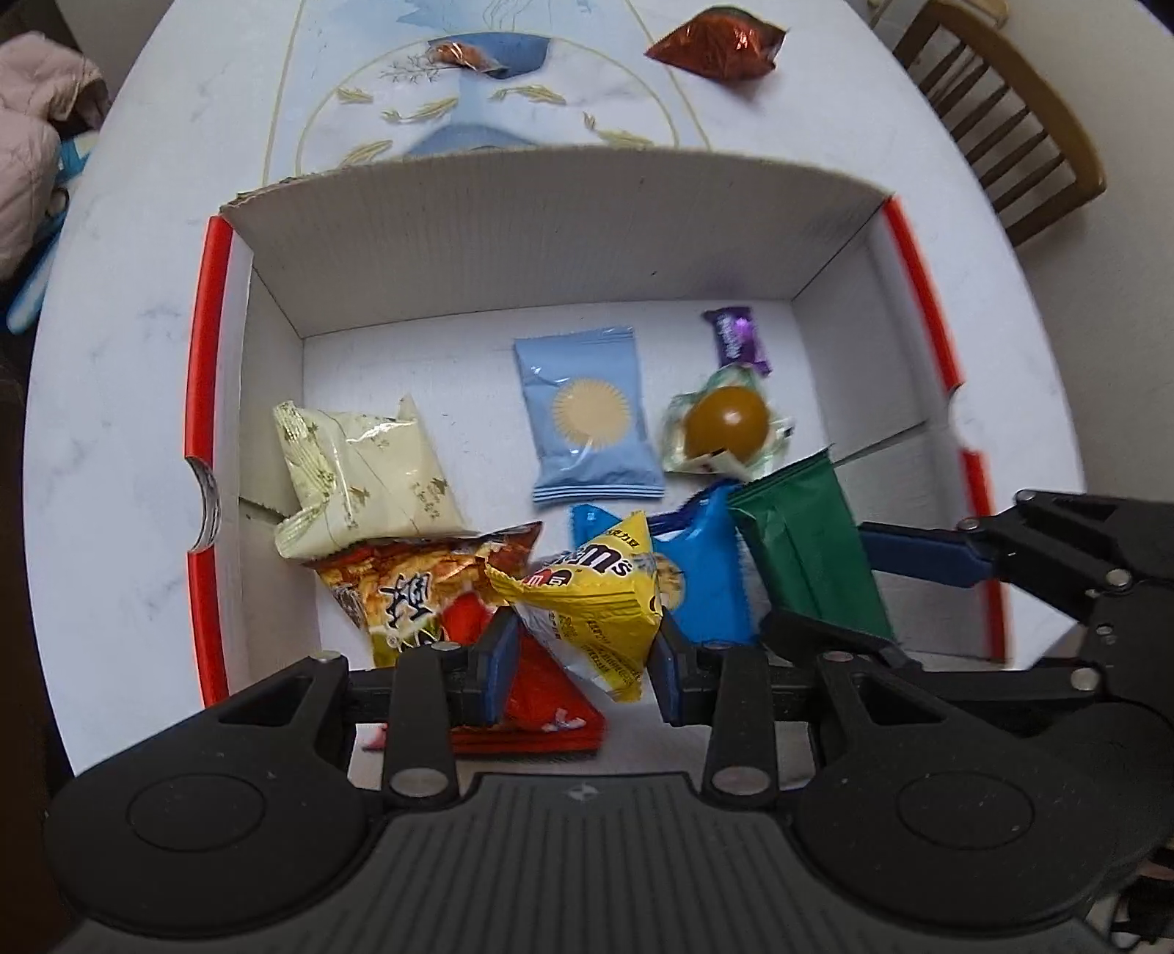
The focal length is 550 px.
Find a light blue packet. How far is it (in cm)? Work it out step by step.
Location: (580, 382)
Edge pixels: (530, 425), (642, 412)
Apparent size = √((642 - 530)² + (425 - 412)²) = 113 px
Real size ≈ 5.2 cm
Distance = focal length · real size / apparent size = 550 · 5.2 / 113 = 25.3 cm
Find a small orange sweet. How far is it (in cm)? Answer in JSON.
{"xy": [731, 419], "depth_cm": 24.7}
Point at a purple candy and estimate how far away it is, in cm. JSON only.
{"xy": [739, 346], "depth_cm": 27.6}
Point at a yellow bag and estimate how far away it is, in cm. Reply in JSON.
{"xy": [593, 607], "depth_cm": 13.3}
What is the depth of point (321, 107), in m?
0.281
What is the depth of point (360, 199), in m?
0.170
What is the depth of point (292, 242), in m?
0.179
